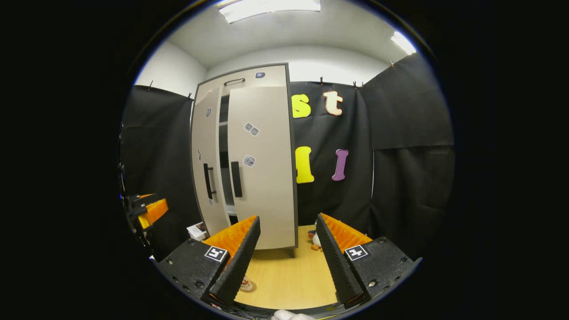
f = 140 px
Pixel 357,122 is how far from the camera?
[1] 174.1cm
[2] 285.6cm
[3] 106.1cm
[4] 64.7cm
[3]
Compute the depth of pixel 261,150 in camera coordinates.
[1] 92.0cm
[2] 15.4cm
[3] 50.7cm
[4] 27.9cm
[3]
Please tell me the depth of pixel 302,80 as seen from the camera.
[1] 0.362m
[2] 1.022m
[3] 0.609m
[2]
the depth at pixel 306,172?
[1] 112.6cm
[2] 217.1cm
[1]
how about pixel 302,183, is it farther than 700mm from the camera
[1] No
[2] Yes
[2]
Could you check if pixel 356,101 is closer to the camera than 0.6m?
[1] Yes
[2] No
[2]
